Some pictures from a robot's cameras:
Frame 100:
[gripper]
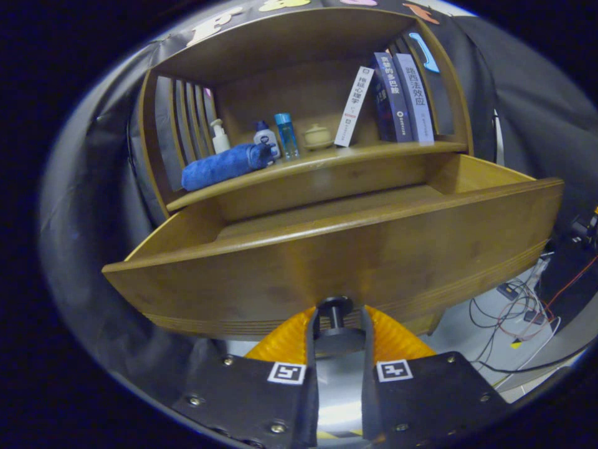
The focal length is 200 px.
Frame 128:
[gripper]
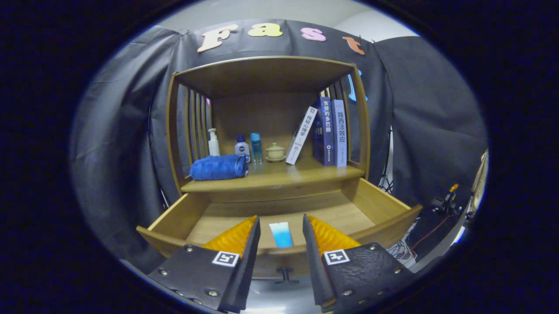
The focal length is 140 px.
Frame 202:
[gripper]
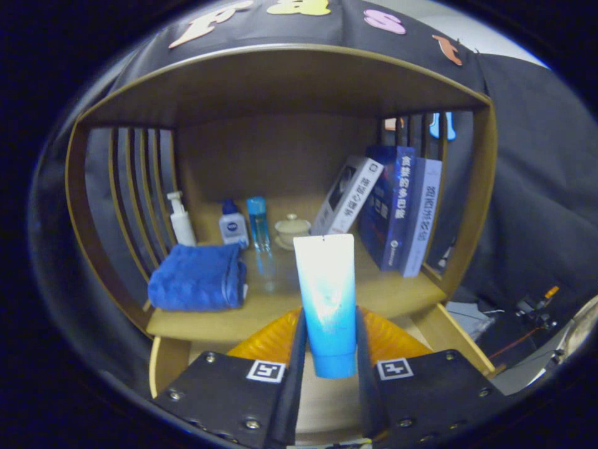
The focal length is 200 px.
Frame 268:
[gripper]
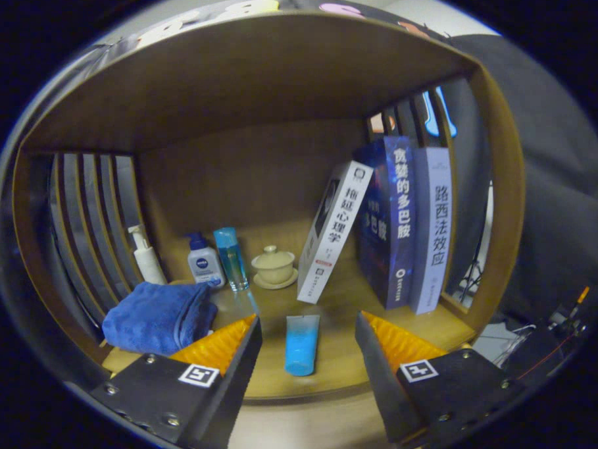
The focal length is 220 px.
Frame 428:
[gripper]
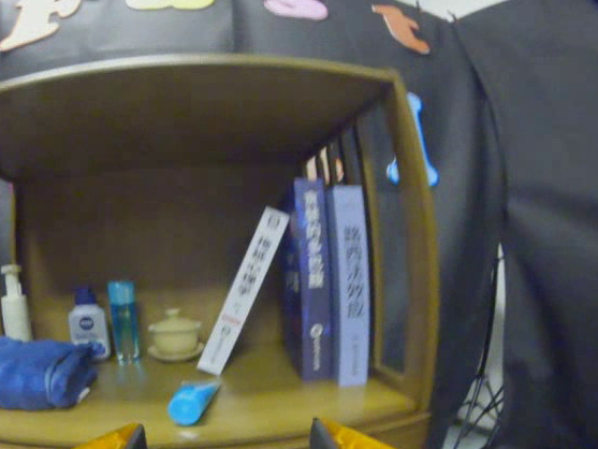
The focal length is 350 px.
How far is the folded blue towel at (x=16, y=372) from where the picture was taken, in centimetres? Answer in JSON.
{"result_cm": 24.1}

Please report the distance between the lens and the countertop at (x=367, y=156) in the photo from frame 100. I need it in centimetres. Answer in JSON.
{"result_cm": 26.6}

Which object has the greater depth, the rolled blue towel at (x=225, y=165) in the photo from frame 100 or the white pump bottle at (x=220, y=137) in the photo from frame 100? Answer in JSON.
{"result": "white pump bottle"}

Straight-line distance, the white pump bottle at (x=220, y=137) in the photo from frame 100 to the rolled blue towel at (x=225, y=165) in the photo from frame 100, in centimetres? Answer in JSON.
{"result_cm": 23.0}

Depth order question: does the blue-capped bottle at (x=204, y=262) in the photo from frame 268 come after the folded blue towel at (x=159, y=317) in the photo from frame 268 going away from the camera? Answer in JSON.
{"result": true}

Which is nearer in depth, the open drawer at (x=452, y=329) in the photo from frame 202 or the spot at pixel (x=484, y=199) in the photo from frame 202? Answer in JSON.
{"result": "spot at pixel (x=484, y=199) in the photo from frame 202"}

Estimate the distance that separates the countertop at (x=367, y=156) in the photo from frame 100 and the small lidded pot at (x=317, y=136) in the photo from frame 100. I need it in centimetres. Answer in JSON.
{"result_cm": 25.2}

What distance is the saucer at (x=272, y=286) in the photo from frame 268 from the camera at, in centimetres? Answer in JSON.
{"result_cm": 37.5}

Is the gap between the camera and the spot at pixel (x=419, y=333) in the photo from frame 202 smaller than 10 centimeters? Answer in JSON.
{"result": false}

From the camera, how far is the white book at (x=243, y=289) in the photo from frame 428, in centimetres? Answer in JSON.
{"result_cm": 42.7}

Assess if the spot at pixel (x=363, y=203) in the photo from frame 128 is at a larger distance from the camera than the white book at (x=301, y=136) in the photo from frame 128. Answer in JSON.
{"result": false}

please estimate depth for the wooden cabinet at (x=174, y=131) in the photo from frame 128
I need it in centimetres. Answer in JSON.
{"result_cm": 30.4}

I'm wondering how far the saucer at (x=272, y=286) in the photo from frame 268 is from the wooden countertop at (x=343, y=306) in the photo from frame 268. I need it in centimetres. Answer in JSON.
{"result_cm": 13.7}

